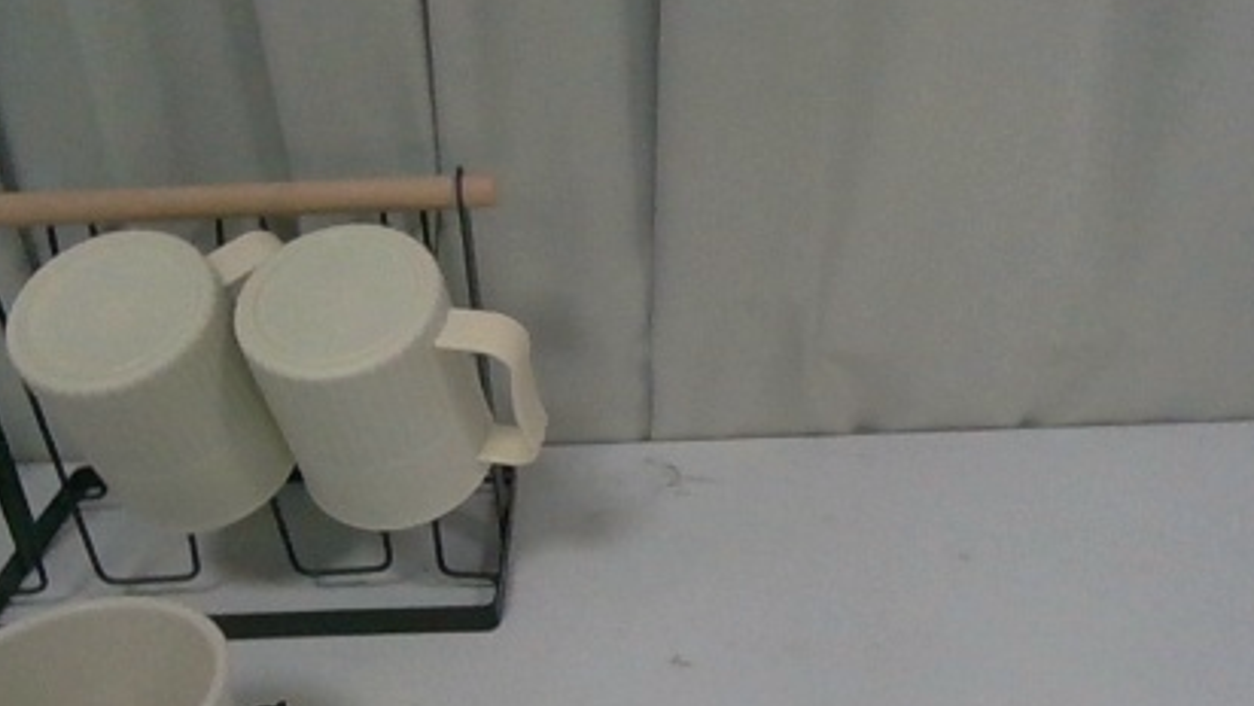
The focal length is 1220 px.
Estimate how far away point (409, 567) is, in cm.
54.9
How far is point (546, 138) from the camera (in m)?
0.533
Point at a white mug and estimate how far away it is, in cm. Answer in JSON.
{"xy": [354, 336], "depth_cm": 42.1}
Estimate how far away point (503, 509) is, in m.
0.569
